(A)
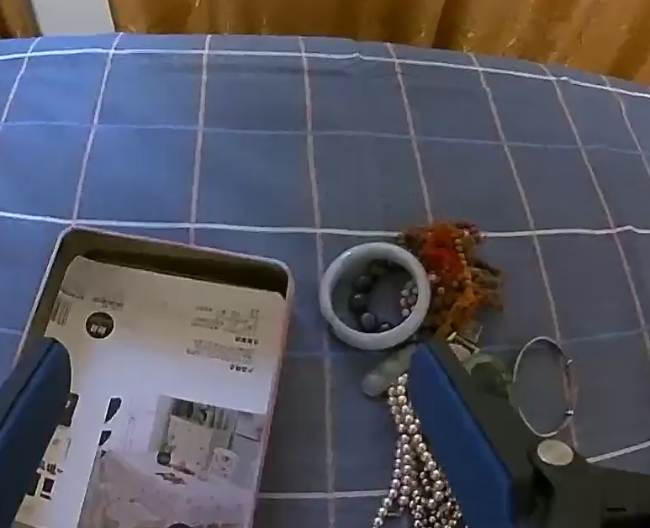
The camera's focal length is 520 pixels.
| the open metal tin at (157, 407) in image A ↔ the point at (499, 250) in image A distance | 0.272 m. |
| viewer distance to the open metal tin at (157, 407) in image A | 0.301 m. |
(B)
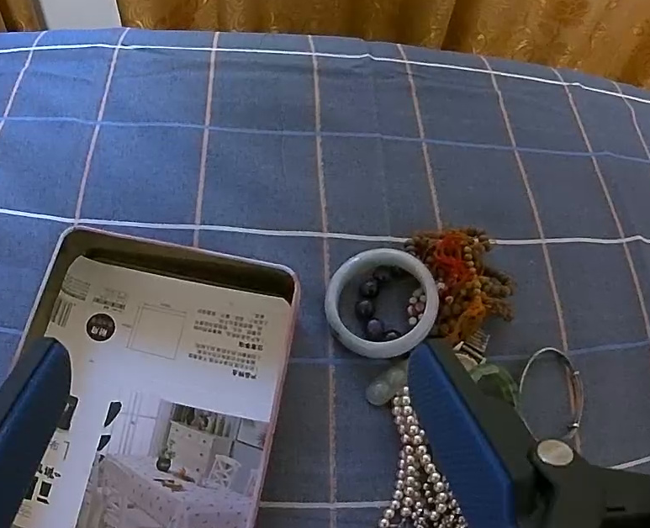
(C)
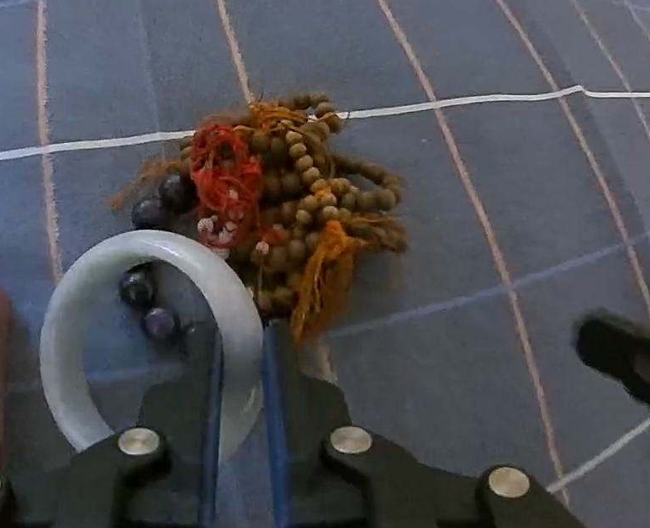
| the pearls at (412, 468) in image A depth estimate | 0.302 m. |
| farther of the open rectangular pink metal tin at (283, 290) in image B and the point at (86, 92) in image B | The point at (86, 92) in image B. |
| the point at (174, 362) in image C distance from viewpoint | 0.172 m. |
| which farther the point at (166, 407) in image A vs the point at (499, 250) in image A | The point at (499, 250) in image A. |
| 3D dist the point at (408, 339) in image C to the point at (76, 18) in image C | 0.205 m. |
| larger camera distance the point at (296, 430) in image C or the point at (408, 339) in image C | The point at (408, 339) in image C. |
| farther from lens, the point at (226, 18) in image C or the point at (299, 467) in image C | The point at (226, 18) in image C. |
